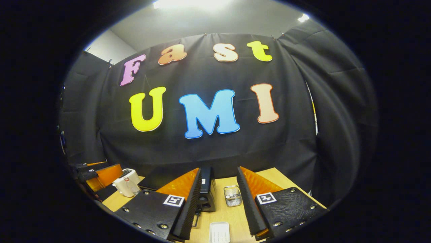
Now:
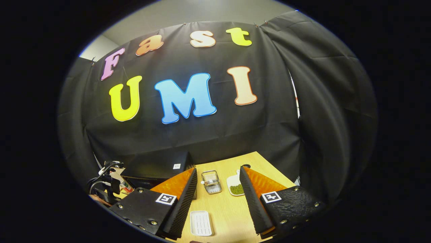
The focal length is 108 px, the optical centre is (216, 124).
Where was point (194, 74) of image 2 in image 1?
[219, 90]
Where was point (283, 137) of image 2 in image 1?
[300, 154]
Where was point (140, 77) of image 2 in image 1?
[163, 88]
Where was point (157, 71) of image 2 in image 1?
[181, 83]
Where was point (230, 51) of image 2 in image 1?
[252, 66]
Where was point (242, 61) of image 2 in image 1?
[264, 78]
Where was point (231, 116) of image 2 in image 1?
[253, 134]
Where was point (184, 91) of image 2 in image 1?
[208, 107]
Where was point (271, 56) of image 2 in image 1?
[290, 72]
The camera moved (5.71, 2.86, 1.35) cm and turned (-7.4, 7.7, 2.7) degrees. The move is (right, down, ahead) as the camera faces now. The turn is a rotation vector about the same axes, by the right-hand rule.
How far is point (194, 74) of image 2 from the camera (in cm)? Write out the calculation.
Match in image 1: (219, 90)
Lens distortion: too large to triangulate
Estimated depth: about 58.7 cm
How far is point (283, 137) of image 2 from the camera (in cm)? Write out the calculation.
Match in image 1: (300, 154)
Lens distortion: too large to triangulate
Estimated depth: about 68.9 cm
